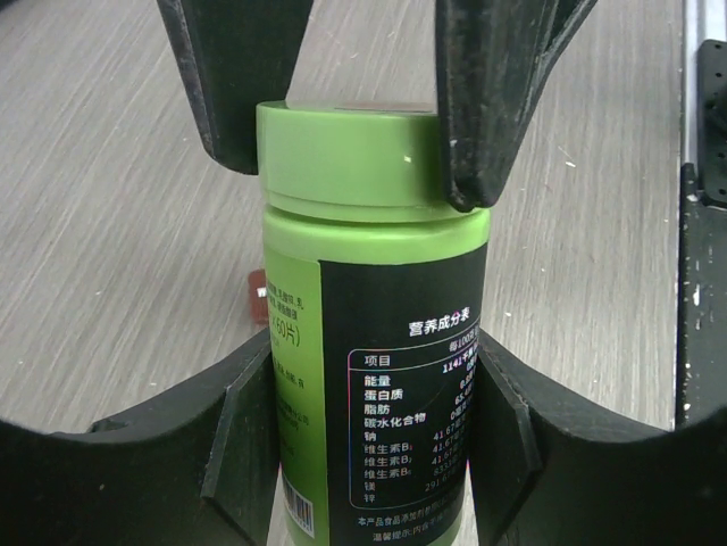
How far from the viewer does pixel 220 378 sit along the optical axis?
0.325ft

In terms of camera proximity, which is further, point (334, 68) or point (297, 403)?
point (334, 68)

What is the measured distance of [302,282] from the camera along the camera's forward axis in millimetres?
94

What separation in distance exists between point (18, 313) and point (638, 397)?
0.46 meters

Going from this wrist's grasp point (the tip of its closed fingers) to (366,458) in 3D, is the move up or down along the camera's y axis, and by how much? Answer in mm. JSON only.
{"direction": "down", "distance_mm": 20}

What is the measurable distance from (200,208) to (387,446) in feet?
1.17

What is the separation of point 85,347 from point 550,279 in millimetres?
356

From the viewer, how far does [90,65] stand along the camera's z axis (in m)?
0.48

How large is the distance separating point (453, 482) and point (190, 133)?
1.369 feet

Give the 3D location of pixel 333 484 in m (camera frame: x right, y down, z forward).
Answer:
(-0.006, 0.045, 0.106)

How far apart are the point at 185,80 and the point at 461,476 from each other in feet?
0.35

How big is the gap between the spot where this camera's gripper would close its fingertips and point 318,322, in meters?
0.06

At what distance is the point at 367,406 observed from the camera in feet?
0.32

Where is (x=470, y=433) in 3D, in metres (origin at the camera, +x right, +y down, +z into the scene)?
(0.027, 0.040, 0.120)

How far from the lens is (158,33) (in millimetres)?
502

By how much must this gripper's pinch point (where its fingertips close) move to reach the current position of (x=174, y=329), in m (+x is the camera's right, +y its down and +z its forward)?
(-0.143, 0.023, 0.221)

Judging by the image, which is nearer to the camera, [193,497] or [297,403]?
[193,497]

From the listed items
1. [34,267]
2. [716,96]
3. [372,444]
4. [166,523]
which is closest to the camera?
[166,523]

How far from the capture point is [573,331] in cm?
36.6

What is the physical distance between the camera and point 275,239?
9.7 centimetres

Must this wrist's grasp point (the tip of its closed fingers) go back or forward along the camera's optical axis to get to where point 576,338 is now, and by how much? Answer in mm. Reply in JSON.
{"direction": "forward", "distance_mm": 214}

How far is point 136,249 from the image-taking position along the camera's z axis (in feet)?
1.31

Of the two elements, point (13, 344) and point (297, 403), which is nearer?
point (297, 403)

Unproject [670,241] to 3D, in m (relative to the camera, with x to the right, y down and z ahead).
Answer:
(0.255, -0.026, 0.396)

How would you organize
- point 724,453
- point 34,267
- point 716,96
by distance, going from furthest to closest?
point 716,96 > point 34,267 > point 724,453

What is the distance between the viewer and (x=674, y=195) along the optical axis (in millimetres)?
415

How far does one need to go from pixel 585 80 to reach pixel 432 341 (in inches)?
18.72
